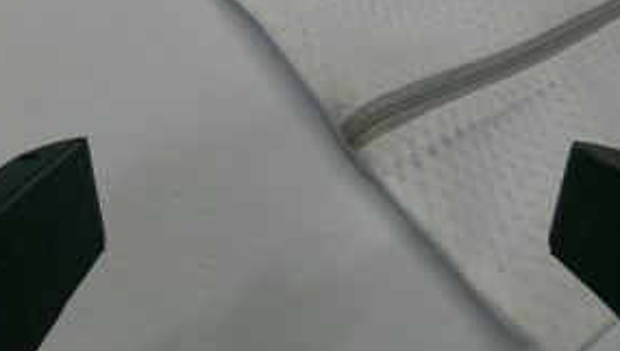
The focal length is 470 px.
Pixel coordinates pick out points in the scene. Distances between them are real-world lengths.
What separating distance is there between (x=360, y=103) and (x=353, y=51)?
28mm

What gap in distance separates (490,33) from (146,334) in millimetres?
177

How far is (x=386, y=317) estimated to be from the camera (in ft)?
0.45

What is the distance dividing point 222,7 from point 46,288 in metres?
0.17

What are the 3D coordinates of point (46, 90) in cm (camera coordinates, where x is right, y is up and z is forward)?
(-10.4, 3.4, 18.2)

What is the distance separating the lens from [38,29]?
201 mm

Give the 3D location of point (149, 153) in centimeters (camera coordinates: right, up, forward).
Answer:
(-5.7, 0.8, 16.6)

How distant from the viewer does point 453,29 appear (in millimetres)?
204

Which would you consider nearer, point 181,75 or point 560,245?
point 560,245

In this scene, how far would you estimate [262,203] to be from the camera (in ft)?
0.52

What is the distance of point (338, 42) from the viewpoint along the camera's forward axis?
19.8cm

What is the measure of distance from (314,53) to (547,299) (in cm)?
12.2

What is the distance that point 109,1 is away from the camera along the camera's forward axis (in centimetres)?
21.3

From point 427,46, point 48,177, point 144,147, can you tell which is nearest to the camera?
point 48,177

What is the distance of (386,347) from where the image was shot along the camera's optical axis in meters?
0.13

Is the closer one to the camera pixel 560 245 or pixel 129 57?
pixel 560 245

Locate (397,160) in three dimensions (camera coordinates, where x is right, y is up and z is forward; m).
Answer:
(0.030, 0.005, 0.167)

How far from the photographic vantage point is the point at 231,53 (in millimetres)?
196

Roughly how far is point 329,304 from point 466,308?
0.132 ft

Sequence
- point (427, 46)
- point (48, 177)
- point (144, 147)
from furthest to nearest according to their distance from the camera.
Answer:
1. point (427, 46)
2. point (144, 147)
3. point (48, 177)

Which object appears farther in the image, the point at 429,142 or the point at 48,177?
the point at 429,142

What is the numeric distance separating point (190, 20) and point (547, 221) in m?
0.16

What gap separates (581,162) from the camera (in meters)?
0.09
